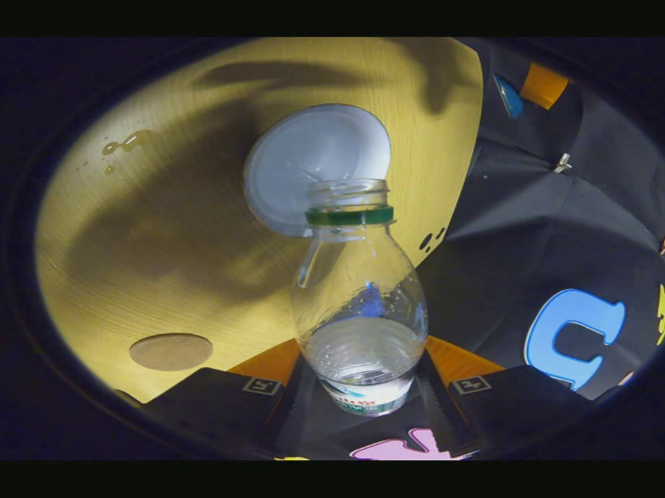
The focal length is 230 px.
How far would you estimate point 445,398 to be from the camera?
0.192ft

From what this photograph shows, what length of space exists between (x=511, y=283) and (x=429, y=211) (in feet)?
0.926

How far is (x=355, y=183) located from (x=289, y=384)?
9.9cm

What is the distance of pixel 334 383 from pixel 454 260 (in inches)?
20.51

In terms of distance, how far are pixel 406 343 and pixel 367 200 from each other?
0.239 ft

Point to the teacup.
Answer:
(315, 162)

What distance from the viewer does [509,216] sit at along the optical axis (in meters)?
0.414

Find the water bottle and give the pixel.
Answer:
(361, 304)

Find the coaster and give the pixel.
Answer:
(170,350)

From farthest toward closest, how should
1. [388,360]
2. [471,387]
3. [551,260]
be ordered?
[551,260], [388,360], [471,387]

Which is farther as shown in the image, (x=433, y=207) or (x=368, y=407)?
(x=433, y=207)

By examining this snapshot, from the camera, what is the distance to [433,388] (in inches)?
2.81

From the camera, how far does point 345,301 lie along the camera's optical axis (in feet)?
0.278

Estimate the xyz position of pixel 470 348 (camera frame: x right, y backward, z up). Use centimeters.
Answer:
(27.7, -34.8, -23.5)

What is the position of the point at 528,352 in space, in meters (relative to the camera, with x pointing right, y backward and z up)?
(0.392, -0.270, -0.245)

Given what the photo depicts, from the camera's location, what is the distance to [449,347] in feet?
0.325

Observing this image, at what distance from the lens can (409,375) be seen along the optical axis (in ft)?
0.311

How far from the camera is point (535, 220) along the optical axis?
1.172 ft

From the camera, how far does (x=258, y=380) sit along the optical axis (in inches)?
2.95

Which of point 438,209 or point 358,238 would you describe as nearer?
point 358,238
